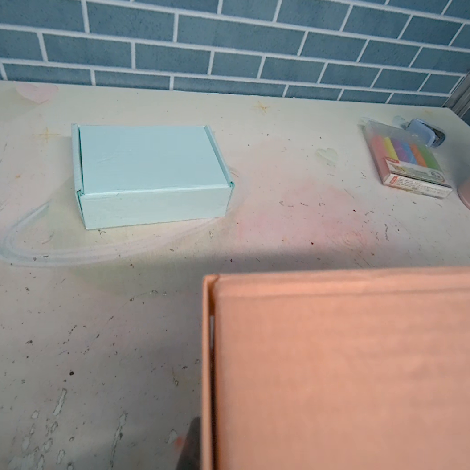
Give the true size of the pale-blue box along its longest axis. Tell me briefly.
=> I make the pale-blue box about 15.4 centimeters.
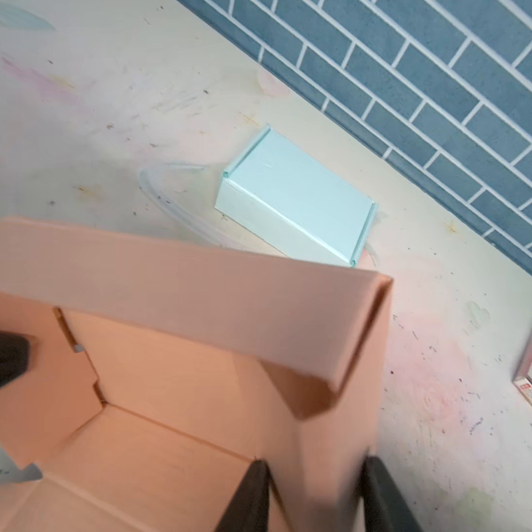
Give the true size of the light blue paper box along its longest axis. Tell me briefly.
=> I make the light blue paper box about 15.4 centimeters.
